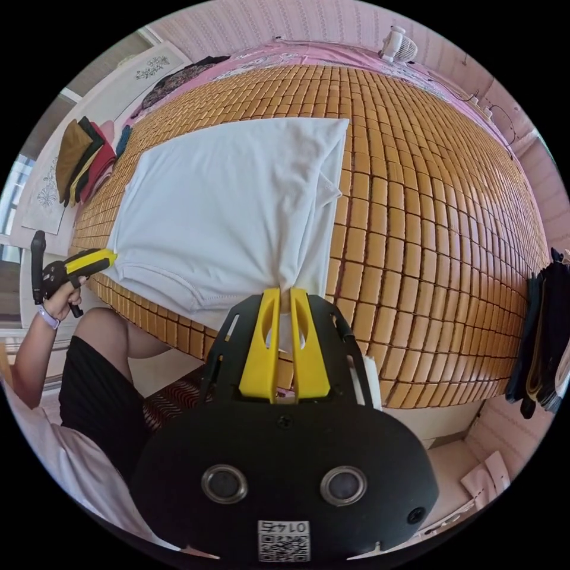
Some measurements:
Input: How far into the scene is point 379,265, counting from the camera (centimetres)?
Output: 15.5
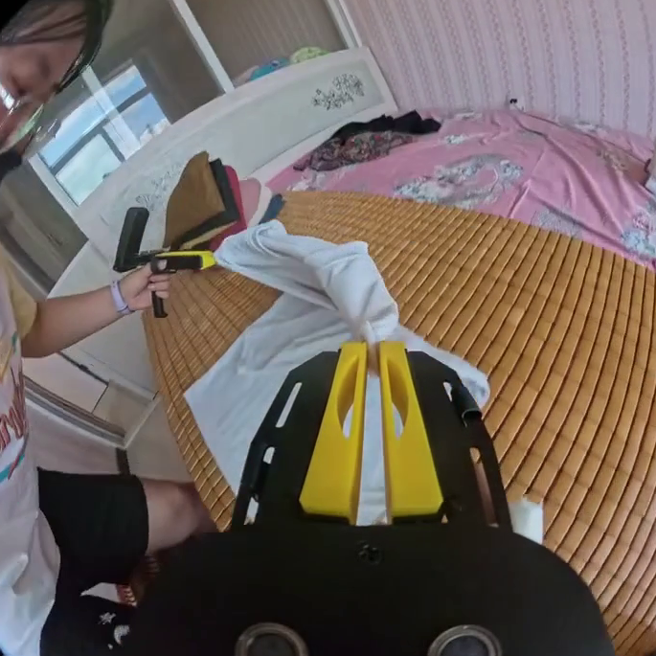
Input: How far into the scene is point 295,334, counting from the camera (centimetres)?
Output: 49.0
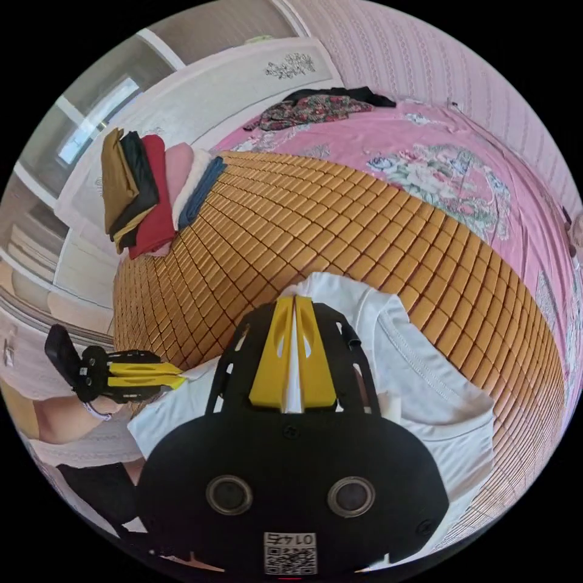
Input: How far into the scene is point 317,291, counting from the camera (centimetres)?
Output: 20.6
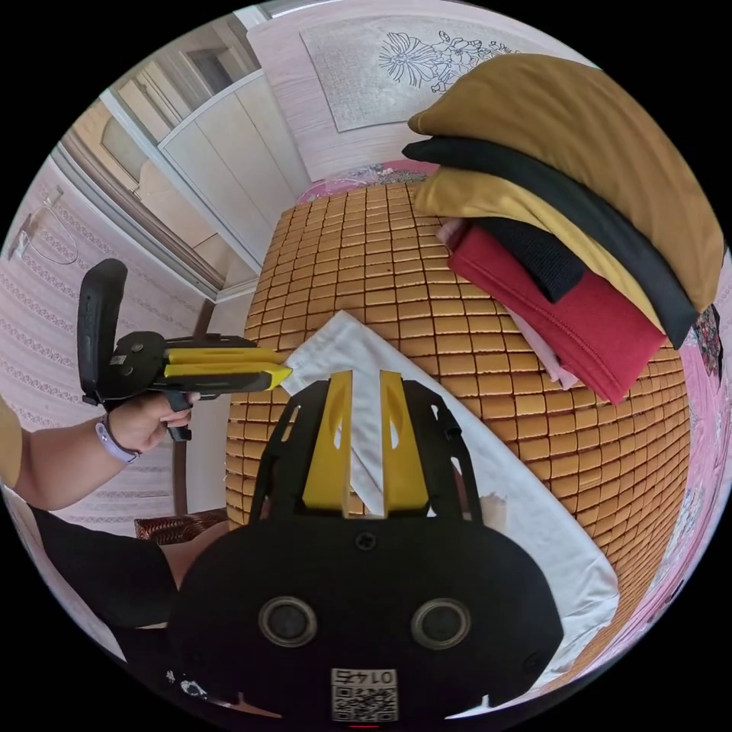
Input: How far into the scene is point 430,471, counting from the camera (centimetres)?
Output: 6.6
